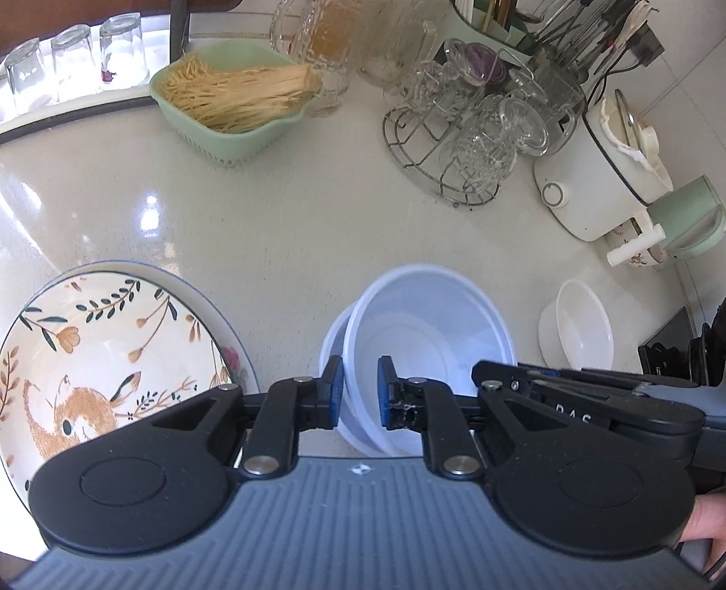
- Camera-to-spot at 230,105 range? (in centimeters)
- 24.0 centimeters.
- Pick the nearer of the spot at 133,368 and the spot at 415,226.
- The spot at 133,368.
- Along the viewing direction, how far away is the spot at 134,321? (in centimeters)
- 18.1 centimeters.
- How far is the spot at 352,251 from the spot at 230,105? (in centimeters)
- 16.8 centimeters.
- What's the spatial distance between the spot at 141,279 and the spot at 133,368? (in centimeters)
- 5.6 centimeters.
